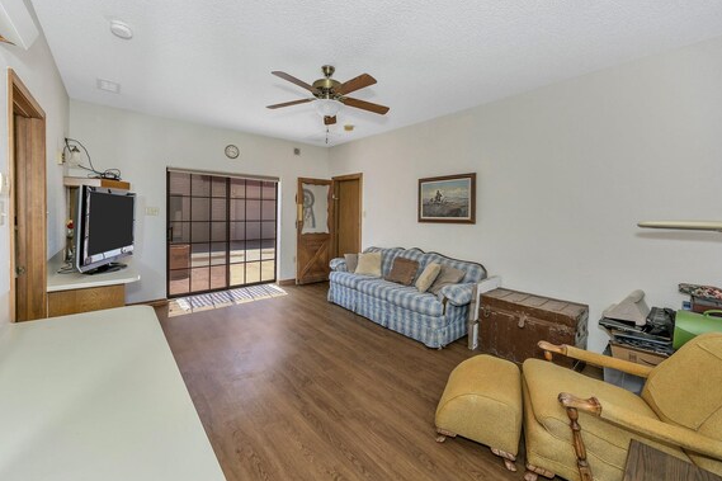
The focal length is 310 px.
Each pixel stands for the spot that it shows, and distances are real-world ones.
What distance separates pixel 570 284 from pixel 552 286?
15 cm

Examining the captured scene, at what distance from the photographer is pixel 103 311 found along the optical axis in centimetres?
158

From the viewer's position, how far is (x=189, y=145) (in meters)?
4.41

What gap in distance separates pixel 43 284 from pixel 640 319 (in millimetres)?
4095

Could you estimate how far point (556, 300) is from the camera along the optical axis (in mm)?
3063

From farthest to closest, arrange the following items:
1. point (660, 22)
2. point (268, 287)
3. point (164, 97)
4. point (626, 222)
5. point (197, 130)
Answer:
point (268, 287)
point (197, 130)
point (164, 97)
point (626, 222)
point (660, 22)

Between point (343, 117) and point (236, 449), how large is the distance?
3643mm

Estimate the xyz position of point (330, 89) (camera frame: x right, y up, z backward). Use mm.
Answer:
(-252, 1225, -2492)

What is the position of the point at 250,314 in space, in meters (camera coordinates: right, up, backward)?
(-1.46, -0.96, -4.07)

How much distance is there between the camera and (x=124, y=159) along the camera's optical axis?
3936mm

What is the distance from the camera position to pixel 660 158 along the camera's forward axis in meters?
2.48

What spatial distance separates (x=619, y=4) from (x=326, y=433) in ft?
10.5

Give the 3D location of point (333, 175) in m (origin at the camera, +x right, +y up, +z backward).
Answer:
(-0.55, 1.25, -5.92)

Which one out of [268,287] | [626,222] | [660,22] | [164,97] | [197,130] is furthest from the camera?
[268,287]

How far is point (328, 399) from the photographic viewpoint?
2313 millimetres

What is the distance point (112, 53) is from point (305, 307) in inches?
133

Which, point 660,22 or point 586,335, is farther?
point 586,335

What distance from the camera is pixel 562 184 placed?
2994 millimetres

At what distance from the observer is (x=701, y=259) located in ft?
7.71

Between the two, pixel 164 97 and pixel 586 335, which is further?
pixel 164 97

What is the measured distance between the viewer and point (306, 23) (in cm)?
207

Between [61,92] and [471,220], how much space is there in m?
4.56

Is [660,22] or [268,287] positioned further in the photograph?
[268,287]
